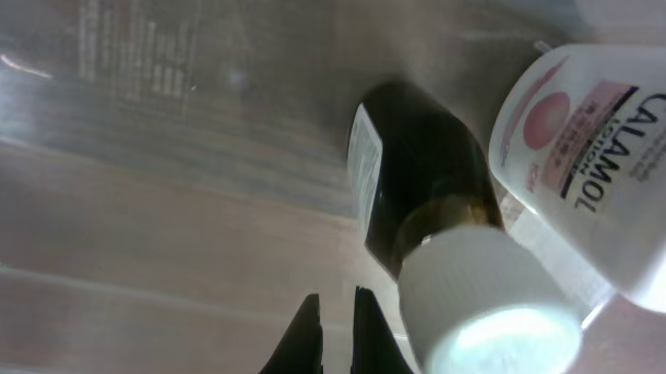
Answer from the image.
<question>The surface at 219,92 is less than 200 mm from camera, true? Write 1 for yes and 0 for no.</question>
<answer>1</answer>
<question>Nearer to camera: the surface at 638,244, or the surface at 295,276? Use a full sentence.</question>
<answer>Between the surface at 638,244 and the surface at 295,276, the one that comes first in depth is the surface at 638,244.</answer>
<question>I need to know: is the surface at 109,275 nearer the camera than the surface at 131,29 is? Write 1 for yes and 0 for no.</question>
<answer>0</answer>
<question>What's the distance between the surface at 638,244 and the surface at 109,275? Use a full sentence.</question>
<answer>In the real scene, the surface at 638,244 and the surface at 109,275 are separated by 222 mm, point to point.</answer>
<question>Can you tell how far the surface at 635,176 is from the camera? Use a full sentence.</question>
<answer>Seen from the camera, the surface at 635,176 lies at a depth of 88 mm.</answer>
<question>What depth would a depth sensor at the camera report for the surface at 420,202? Use a full sentence.</question>
<answer>The estimated depth of the surface at 420,202 from the camera is 87 mm.</answer>
